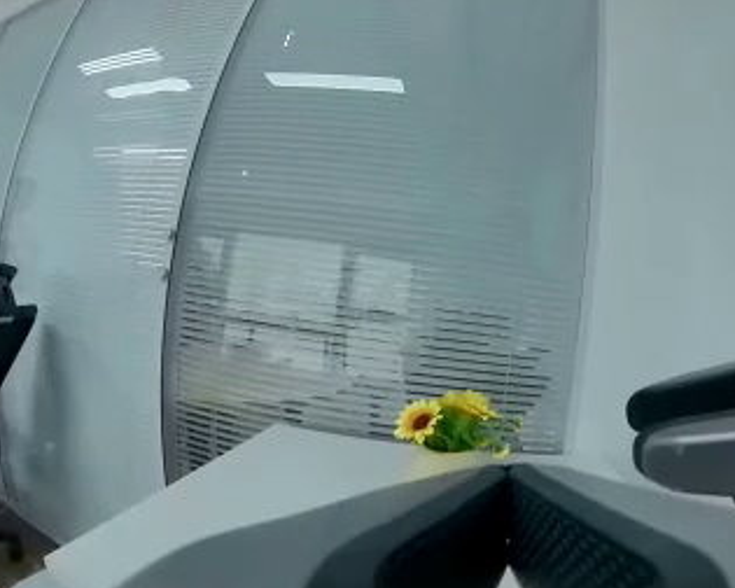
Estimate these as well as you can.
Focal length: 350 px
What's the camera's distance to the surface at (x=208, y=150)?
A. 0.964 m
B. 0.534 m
A
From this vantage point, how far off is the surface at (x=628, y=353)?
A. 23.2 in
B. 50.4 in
A
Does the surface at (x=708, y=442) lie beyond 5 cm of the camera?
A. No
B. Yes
B
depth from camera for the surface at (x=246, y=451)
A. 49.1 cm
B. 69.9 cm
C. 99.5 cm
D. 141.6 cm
B
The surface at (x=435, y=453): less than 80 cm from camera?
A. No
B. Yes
B
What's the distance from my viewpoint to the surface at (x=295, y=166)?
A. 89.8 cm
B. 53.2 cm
A
